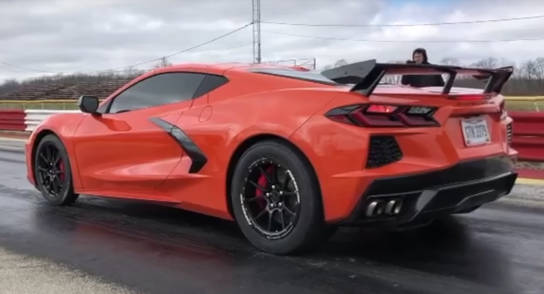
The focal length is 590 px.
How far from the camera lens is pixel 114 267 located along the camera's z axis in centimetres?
388

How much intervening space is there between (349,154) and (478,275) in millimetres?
1078

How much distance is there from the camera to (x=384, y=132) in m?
3.52

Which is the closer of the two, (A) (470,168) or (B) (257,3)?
(A) (470,168)

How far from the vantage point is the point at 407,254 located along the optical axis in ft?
13.2

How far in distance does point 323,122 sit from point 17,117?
17.5 meters

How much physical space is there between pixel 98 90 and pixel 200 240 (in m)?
30.6

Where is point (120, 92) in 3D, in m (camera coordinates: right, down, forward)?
(-1.40, -0.51, 5.43)

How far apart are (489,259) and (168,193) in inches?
97.4

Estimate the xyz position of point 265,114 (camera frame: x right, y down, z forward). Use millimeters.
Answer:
(-43, -221, 3998)

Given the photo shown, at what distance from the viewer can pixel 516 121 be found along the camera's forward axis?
8484 millimetres

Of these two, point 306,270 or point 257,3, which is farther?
point 257,3

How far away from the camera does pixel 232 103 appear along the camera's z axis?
4.32 meters

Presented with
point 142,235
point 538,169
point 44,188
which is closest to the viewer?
point 142,235

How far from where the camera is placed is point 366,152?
3492 millimetres

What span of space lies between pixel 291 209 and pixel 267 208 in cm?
22

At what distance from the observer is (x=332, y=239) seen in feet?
14.6

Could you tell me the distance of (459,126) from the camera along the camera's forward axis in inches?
148

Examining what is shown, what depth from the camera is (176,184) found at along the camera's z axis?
4664 millimetres

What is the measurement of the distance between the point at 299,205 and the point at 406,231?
4.12 feet

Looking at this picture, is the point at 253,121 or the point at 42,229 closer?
the point at 253,121

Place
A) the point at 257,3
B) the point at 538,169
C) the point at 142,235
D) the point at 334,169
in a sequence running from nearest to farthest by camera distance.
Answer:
1. the point at 334,169
2. the point at 142,235
3. the point at 538,169
4. the point at 257,3

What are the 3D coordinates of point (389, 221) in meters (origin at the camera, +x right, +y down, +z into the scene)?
(0.73, 0.46, 3.67)
